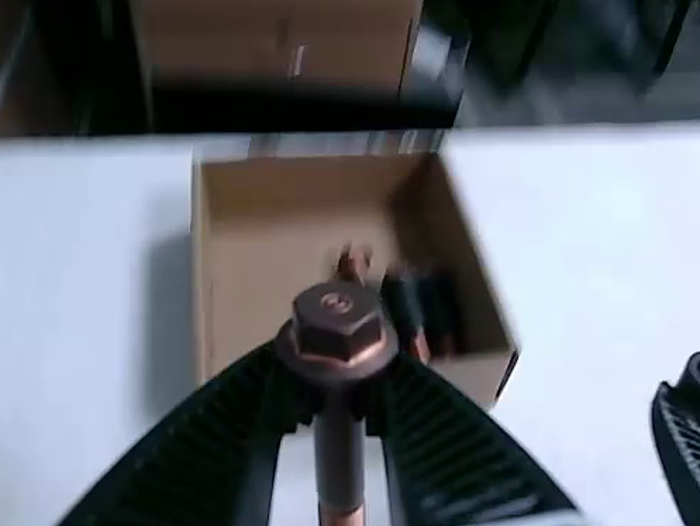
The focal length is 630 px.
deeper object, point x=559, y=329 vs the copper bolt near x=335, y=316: point x=559, y=329
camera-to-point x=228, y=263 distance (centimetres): 39
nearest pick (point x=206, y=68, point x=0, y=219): point x=0, y=219
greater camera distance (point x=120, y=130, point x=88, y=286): point x=120, y=130
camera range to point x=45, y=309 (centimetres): 36
